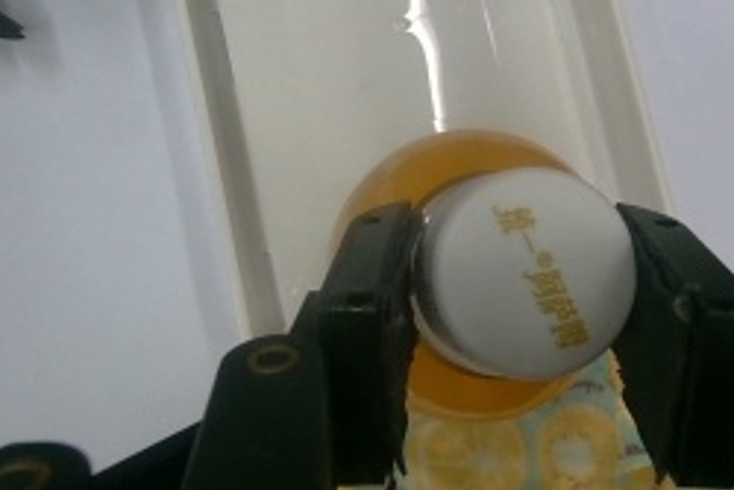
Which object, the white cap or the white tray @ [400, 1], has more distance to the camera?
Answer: The white tray.
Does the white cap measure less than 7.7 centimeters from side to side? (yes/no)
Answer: Yes.
